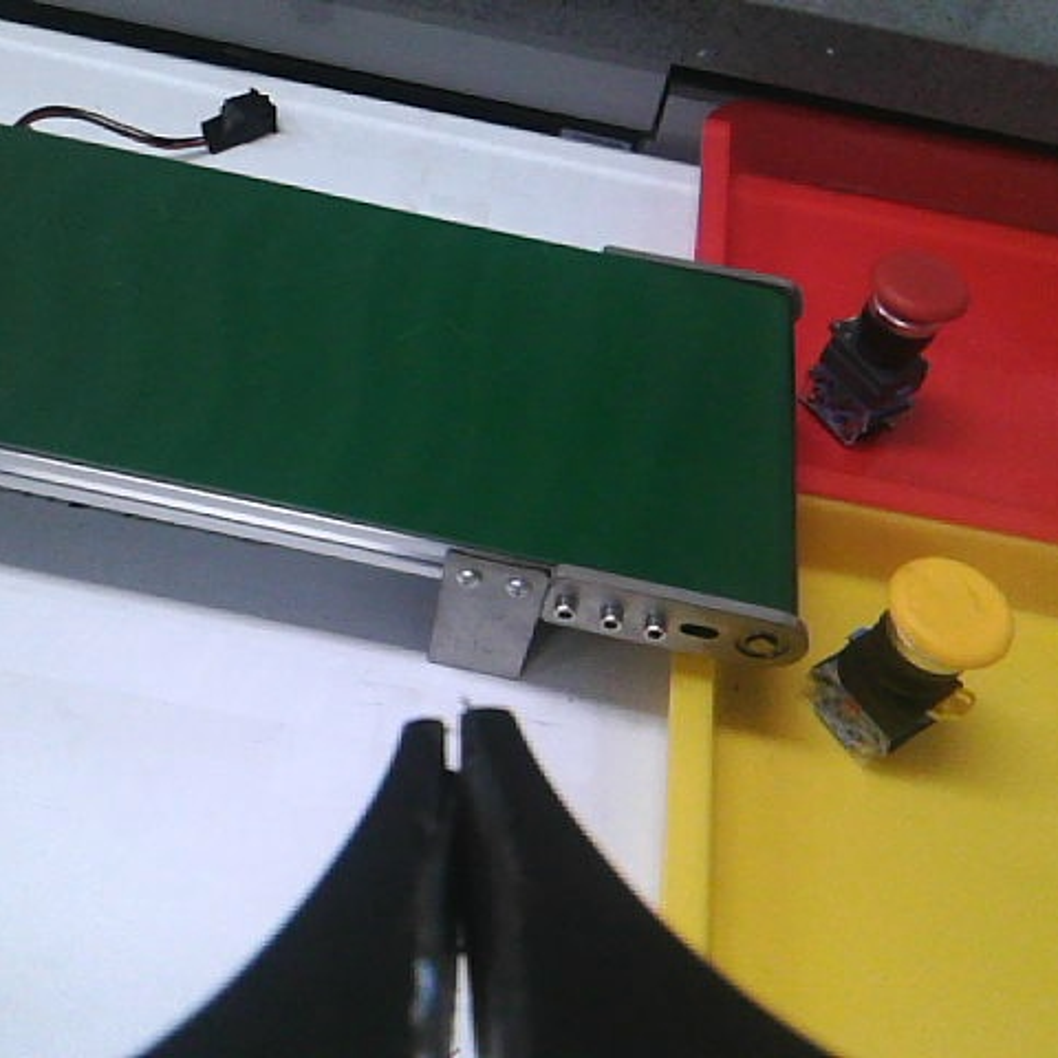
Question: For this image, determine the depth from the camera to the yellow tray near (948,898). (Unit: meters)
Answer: 0.353 meters

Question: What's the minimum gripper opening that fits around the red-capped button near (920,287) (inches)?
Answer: 1.4 inches

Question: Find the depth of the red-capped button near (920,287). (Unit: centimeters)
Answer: 41.4 centimeters

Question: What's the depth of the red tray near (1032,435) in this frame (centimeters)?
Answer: 47.9 centimeters

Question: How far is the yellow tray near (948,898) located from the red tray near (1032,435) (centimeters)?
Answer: 22.2 centimeters

